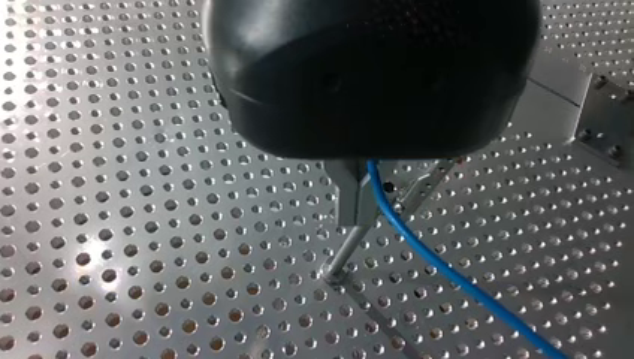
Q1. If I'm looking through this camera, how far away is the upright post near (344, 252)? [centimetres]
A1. It's roughly 27.6 centimetres from the lens.

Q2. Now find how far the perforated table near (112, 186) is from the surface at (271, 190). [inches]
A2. Somewhere around 4.3 inches.

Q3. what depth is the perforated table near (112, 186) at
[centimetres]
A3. I'd estimate 31.4 centimetres.

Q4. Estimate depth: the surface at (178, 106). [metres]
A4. The surface at (178, 106) sits about 0.356 metres away.

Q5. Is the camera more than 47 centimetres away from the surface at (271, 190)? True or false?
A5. false

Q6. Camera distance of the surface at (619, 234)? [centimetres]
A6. Close to 37.7 centimetres.

